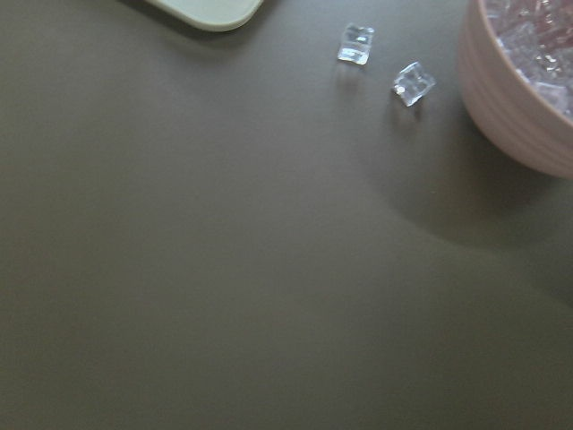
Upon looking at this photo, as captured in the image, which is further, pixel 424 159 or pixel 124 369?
pixel 424 159

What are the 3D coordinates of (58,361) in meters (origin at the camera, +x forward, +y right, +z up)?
(0.237, -0.130, -0.082)

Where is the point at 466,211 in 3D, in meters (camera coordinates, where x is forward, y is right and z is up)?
(0.308, 0.133, 0.004)

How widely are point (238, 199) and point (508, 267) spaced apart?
0.197 m

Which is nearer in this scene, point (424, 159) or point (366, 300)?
point (366, 300)

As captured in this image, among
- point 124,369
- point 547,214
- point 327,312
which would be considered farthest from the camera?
point 547,214

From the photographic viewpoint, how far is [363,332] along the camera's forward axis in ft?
0.873

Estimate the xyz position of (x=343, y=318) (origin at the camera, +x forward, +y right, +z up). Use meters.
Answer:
(0.267, 0.036, -0.065)

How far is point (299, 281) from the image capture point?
0.895 ft

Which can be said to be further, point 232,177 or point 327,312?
point 232,177

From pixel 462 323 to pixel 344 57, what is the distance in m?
0.219

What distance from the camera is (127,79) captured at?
0.309 meters

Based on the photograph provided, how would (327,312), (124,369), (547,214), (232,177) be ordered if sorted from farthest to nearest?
(547,214) → (232,177) → (327,312) → (124,369)

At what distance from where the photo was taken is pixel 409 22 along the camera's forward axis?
36.6 centimetres

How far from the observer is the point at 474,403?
0.853 feet

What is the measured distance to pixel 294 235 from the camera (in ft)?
0.931

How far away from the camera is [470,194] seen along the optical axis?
31.4 centimetres

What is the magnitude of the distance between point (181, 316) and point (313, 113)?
6.98 inches

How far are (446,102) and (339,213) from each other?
5.53 inches

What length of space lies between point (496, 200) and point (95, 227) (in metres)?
0.286

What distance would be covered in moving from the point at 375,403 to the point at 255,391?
7.3 cm

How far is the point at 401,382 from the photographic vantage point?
259 millimetres

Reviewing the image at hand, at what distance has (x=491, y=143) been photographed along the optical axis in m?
0.333
